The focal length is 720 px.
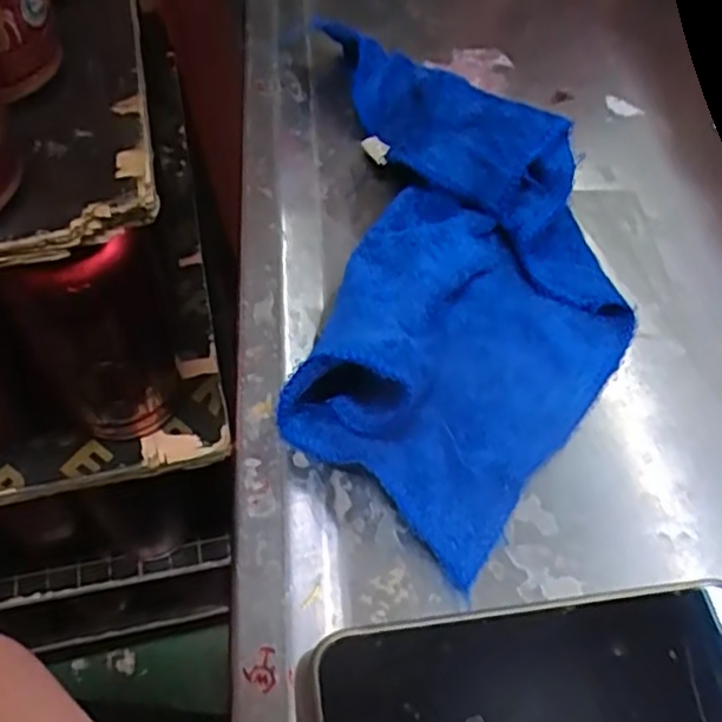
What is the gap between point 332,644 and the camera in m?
0.239

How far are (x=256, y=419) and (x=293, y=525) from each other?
0.048m

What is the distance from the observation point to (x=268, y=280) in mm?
331

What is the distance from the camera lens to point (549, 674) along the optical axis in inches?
9.29

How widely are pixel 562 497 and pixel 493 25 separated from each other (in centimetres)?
40.2

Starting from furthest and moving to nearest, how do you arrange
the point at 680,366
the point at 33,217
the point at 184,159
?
the point at 184,159 → the point at 680,366 → the point at 33,217

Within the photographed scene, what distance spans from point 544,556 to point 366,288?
0.427 feet

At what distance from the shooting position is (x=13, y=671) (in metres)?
0.183

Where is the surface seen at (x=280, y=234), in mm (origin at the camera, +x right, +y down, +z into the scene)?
(-39, -62, 350)

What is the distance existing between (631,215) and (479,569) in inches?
8.61

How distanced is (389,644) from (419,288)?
0.481ft

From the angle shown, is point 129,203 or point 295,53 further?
point 295,53

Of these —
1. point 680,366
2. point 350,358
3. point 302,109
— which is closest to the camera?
point 350,358

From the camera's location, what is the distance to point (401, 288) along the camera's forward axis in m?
0.319

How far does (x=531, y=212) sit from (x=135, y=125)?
0.195 m

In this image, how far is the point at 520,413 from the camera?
0.304 metres

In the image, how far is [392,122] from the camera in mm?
387

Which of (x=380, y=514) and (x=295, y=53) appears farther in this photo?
(x=295, y=53)

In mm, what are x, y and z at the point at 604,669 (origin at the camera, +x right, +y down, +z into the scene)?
(80, 102, 238)

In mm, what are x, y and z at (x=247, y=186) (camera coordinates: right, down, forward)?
(-58, -88, 364)

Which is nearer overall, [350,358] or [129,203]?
[350,358]

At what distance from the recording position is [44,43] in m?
0.337

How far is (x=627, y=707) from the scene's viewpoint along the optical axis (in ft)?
0.759
